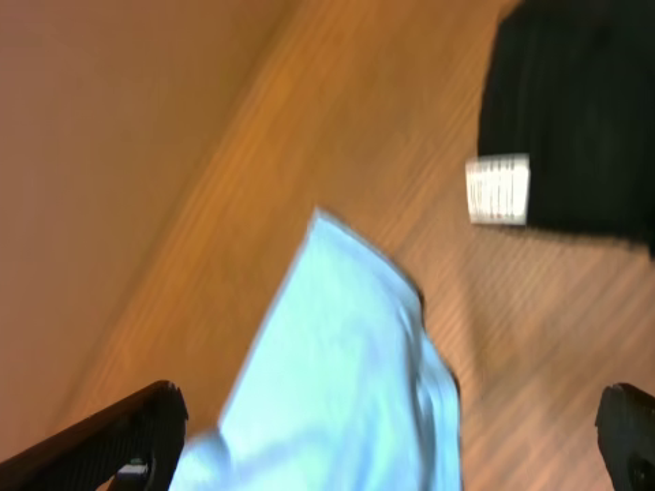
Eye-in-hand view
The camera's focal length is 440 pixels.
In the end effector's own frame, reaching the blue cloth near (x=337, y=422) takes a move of 3.2 centimeters to the left, 13.1 centimeters down and 12.0 centimeters forward.
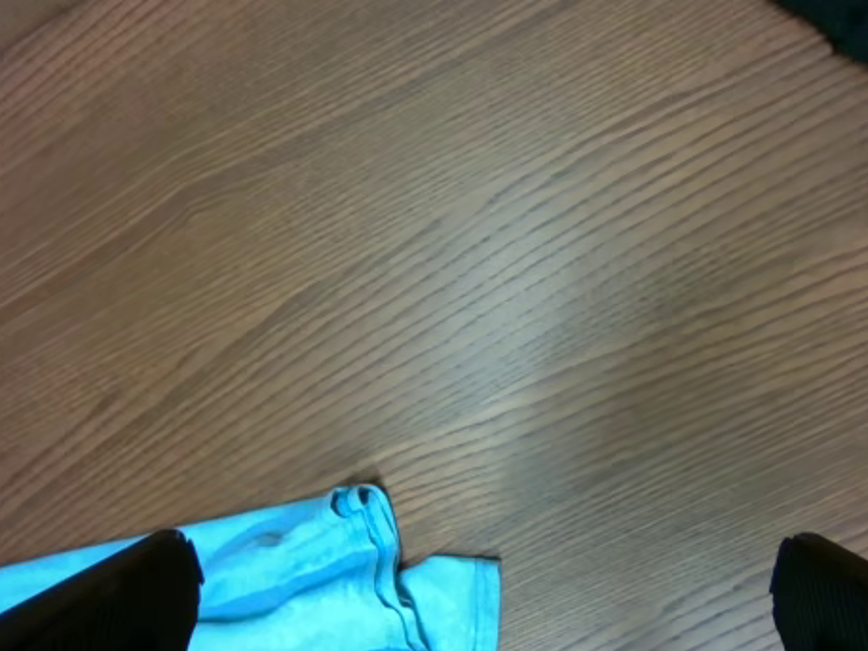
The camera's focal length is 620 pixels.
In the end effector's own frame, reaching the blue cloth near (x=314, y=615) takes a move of 11.5 centimeters to the left, 26.6 centimeters down and 22.2 centimeters forward.
